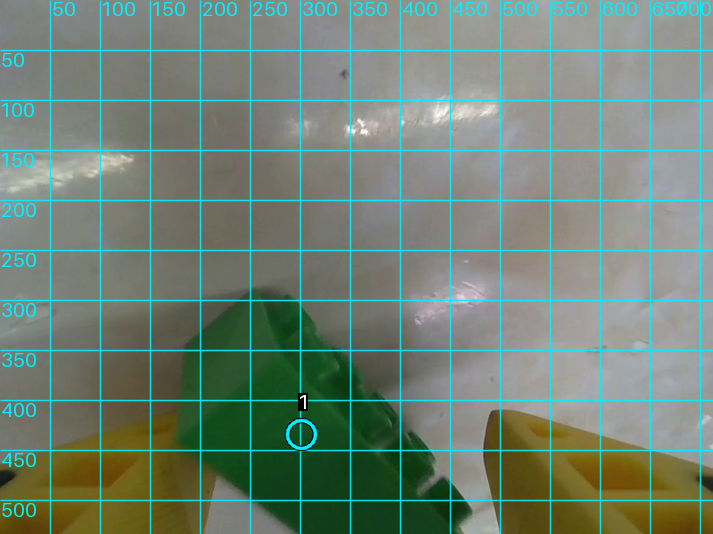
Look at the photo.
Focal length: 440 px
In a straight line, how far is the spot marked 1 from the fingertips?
2.8 cm
